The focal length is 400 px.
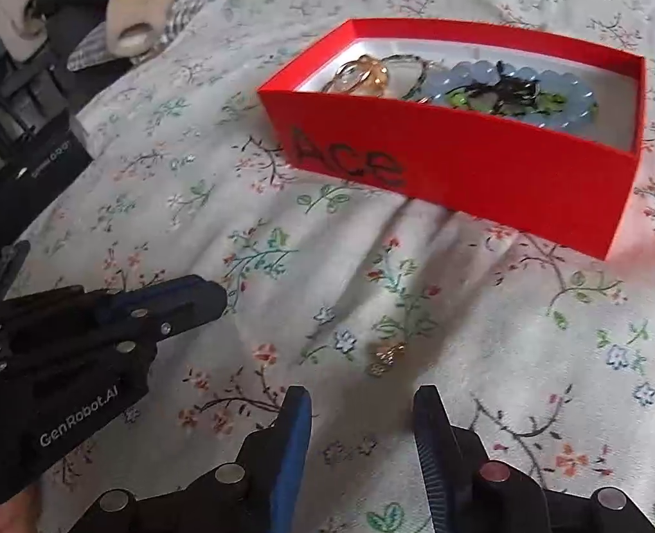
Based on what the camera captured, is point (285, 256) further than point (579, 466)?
Yes

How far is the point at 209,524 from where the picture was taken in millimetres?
61

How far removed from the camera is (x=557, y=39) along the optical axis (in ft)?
0.497

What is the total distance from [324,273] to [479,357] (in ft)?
0.262

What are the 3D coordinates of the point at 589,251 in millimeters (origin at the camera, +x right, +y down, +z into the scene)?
(108, -8, 138)

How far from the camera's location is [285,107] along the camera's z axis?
19.1 cm

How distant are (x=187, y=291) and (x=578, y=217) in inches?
6.56

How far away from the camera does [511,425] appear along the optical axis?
0.111 m

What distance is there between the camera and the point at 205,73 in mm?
356

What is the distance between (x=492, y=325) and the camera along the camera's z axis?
0.438 ft

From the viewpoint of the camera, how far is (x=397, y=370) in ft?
0.462

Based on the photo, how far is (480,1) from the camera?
1.078 ft

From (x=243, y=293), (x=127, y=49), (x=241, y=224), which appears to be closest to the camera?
(x=243, y=293)

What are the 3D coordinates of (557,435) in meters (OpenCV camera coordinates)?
(0.074, 0.054, 0.104)

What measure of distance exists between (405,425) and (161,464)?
0.101 meters

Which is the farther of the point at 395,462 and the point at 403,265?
the point at 403,265

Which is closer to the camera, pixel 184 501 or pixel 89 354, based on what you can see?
pixel 184 501

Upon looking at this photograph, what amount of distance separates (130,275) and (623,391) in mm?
249

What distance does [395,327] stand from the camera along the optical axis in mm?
154

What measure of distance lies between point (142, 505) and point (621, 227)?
20.3cm

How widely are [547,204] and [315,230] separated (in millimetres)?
109

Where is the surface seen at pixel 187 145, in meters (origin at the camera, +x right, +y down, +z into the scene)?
(-0.105, -0.090, 0.272)

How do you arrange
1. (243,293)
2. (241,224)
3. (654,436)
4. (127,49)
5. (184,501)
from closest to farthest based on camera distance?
(184,501) → (654,436) → (243,293) → (241,224) → (127,49)
